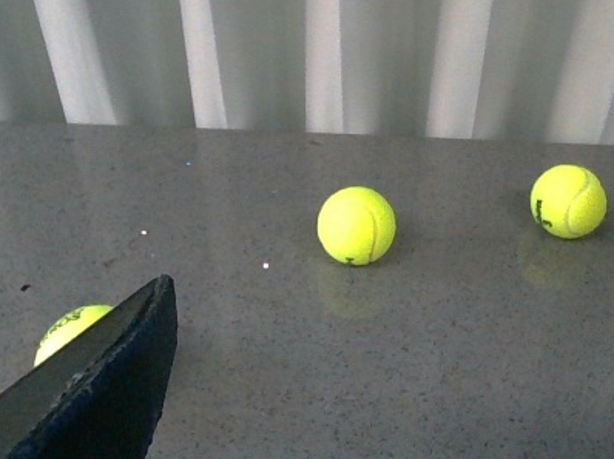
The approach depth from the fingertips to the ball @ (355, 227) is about 13.4 in.
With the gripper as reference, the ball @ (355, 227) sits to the left.
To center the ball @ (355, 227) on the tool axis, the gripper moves 0.7 in left and 8.8 in down.
